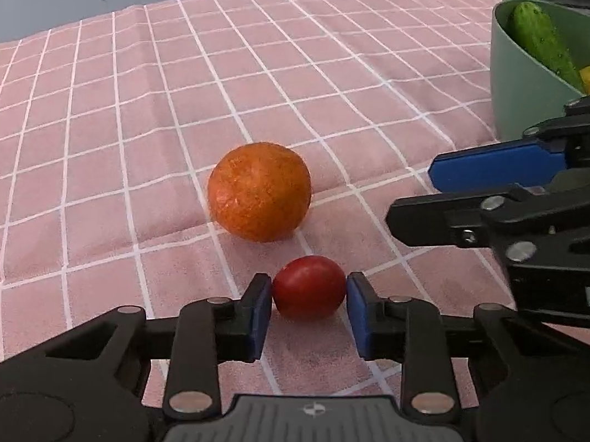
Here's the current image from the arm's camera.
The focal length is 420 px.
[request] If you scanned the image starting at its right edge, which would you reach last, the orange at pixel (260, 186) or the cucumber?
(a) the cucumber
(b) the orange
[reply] b
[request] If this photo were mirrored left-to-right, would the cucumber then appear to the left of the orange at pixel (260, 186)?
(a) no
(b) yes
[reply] b
